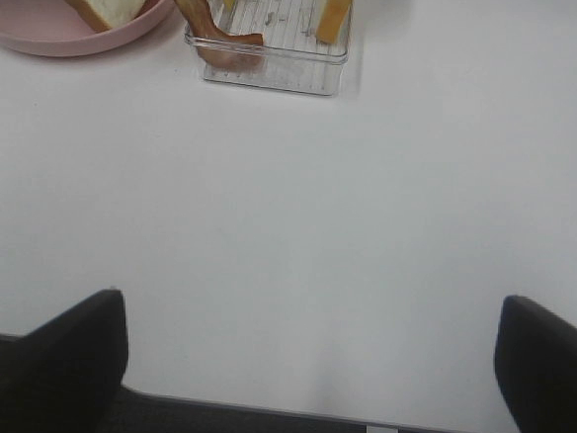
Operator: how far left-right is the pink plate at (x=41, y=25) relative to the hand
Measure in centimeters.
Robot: 24 left
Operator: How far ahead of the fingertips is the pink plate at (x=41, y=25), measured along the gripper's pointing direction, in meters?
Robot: 0.37
